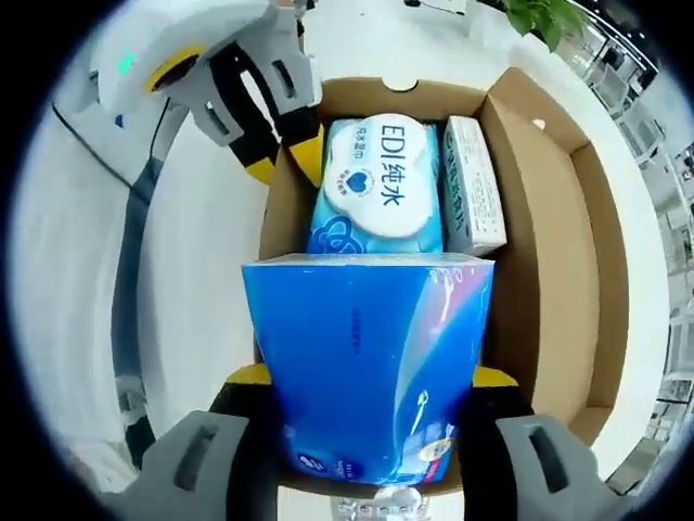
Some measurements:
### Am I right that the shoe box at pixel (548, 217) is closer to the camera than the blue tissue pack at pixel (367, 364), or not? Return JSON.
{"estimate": false}

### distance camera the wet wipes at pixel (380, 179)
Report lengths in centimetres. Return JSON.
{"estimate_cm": 14.6}

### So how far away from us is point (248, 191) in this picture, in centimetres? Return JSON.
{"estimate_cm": 22.0}

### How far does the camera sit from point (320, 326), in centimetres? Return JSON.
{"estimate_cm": 7.5}

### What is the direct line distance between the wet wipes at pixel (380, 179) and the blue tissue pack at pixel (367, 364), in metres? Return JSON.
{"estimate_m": 0.117}

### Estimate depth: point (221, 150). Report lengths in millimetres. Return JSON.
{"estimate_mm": 238}

